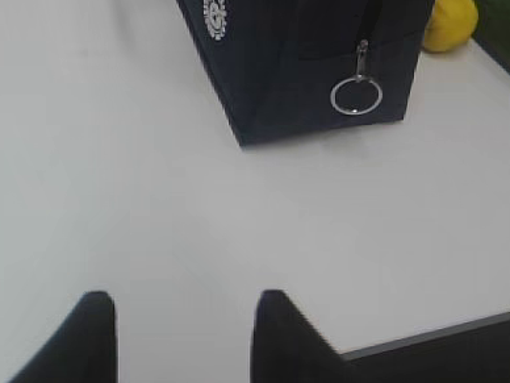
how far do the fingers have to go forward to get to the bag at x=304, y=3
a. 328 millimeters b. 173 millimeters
b
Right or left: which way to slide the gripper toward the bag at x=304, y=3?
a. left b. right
b
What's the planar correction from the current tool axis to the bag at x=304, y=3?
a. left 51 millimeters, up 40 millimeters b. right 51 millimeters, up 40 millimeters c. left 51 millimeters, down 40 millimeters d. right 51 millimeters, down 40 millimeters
b
